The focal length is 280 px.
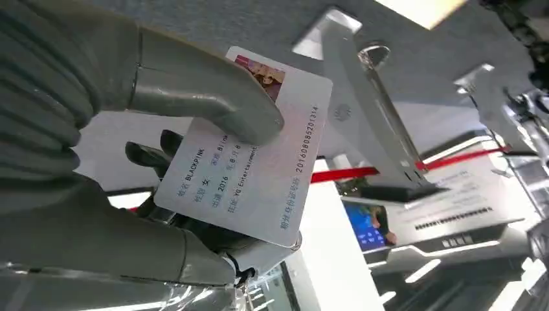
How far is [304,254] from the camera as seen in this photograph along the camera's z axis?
10.337ft

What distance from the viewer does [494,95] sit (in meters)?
2.632

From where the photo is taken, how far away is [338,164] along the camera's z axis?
4382 mm

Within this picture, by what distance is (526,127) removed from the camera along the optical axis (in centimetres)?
157.1

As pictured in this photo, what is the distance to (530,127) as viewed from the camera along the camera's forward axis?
1558 millimetres

